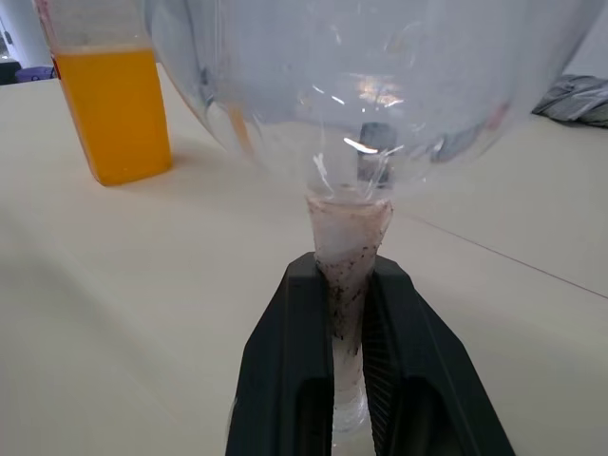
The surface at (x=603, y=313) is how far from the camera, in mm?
Its depth is about 168 millimetres.
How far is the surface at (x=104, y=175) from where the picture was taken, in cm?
I'd say 26.9 centimetres.
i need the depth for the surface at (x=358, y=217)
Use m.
Roughly 0.069 metres.
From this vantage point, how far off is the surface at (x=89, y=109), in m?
Looks like 0.245 metres.
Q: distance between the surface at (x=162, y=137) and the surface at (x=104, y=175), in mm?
approx 50 millimetres
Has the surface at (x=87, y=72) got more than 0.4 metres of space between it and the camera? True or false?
False.
